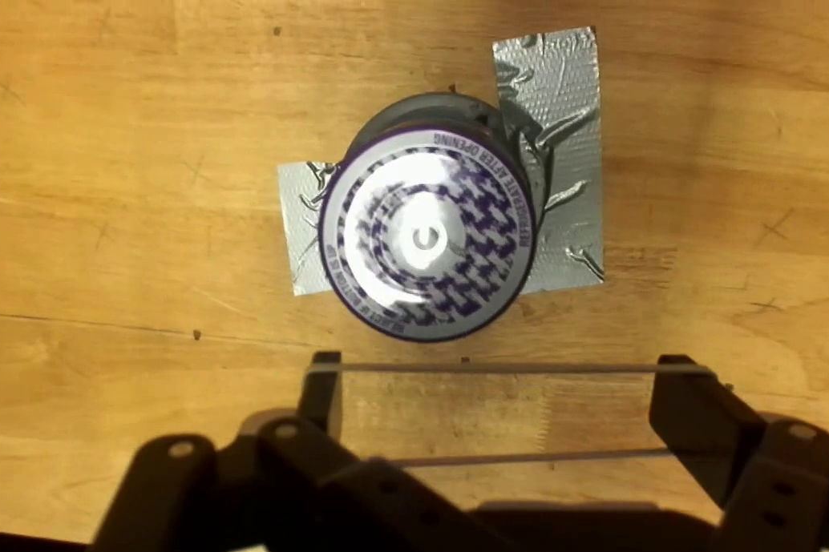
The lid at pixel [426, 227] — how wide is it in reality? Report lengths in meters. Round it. 0.06 meters.
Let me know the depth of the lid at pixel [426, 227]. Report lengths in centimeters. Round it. 17 centimeters.
